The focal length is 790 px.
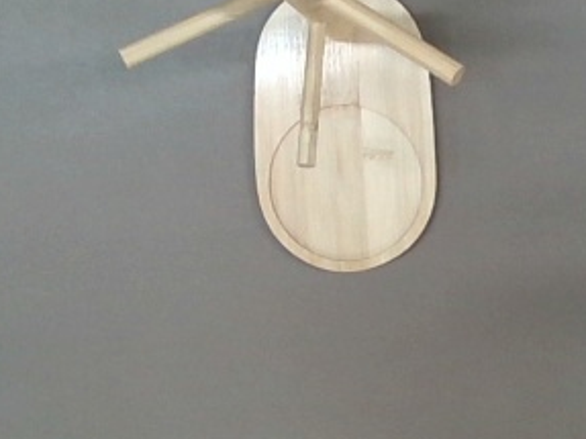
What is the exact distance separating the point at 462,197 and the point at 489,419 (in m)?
0.182

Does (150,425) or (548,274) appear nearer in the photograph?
(548,274)

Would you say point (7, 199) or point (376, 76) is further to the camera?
point (7, 199)

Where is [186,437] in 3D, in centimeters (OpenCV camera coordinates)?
(-8.5, 17.9, 66.4)

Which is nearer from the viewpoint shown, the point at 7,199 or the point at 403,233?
the point at 403,233

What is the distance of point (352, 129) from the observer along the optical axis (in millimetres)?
598

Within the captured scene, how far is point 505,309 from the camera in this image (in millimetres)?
613

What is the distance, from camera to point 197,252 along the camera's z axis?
0.641 m

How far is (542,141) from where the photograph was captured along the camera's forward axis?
23.27 inches

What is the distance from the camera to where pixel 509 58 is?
0.585 m

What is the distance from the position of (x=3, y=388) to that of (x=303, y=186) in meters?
0.303

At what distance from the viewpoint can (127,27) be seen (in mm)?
622

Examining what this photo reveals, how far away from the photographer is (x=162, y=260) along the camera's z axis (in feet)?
2.118

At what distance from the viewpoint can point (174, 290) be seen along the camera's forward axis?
64.8 centimetres

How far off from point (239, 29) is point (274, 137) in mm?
88

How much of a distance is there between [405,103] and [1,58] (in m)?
0.317

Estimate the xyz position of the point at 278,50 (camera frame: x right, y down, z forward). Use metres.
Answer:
(-0.010, -0.127, 0.595)

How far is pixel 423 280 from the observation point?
619mm

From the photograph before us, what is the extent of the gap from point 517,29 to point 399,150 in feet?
0.420

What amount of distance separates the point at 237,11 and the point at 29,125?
33.2 cm

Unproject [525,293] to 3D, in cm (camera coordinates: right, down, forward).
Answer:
(18.3, 5.8, 60.9)
